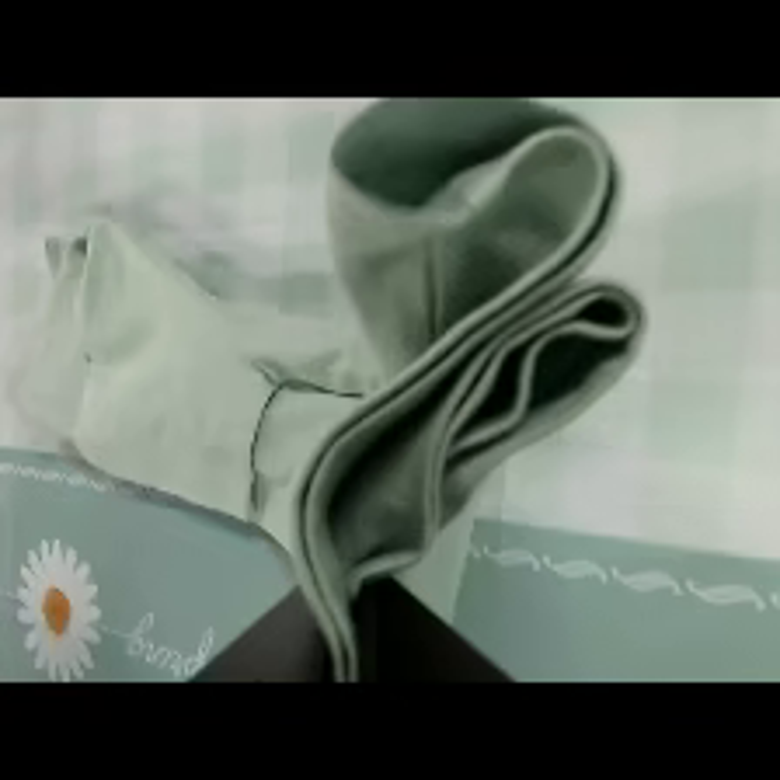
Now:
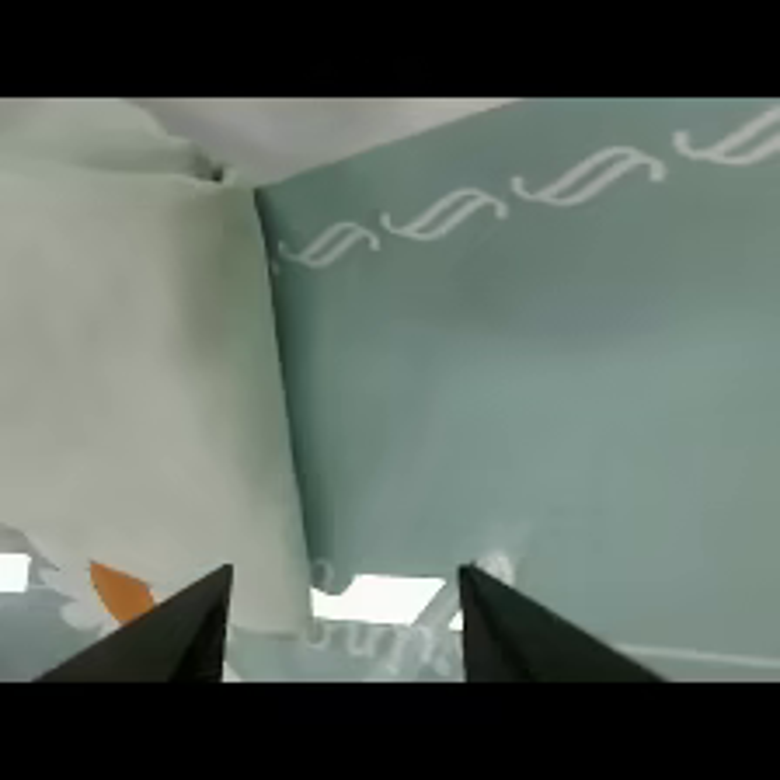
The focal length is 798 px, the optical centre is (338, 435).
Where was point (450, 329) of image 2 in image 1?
[699, 643]
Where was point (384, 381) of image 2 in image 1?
[643, 655]
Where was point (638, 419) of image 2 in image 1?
out of view
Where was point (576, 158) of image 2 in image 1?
out of view
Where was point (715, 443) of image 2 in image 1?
out of view
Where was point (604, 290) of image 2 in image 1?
out of view
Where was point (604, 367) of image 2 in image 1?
out of view
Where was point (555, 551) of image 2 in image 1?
out of view
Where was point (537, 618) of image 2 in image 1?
on the gripper
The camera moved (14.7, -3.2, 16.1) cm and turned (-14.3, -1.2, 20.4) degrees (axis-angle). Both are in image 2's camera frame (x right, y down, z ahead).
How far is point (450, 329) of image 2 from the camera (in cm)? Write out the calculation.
Same point in image 1: (699, 643)
Lens distortion: small
Corrected for the turn = (699, 643) rotated by (14.3, 1.2, -20.4) degrees = (729, 304)
Disparity in x = 729 − 450 = 279 px
Pixels from centre = 729 − 338 = 391 px
Depth = (focal length × move right − pixels from centre × move ahead) ÷ disparity = (798 × 14.7 − 391 × 16.1) ÷ 279 = (11730.6 − 6295.1) ÷ 279 = 5435.5 ÷ 279 = 19.5 cm
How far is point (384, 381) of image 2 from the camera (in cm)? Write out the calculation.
Same point in image 1: (643, 655)
Lens distortion: small
Corrected for the turn = (643, 655) rotated by (14.3, 1.2, -20.4) degrees = (678, 335)
Disparity in x = 678 − 384 = 294 px
Pixels from centre = 678 − 338 = 340 px
Depth = (focal length × move right − pixels from centre × move ahead) ÷ disparity = (798 × 14.7 − 340 × 16.1) ÷ 294 = (11730.6 − 5474) ÷ 294 = 6256.6 ÷ 294 = 21.3 cm
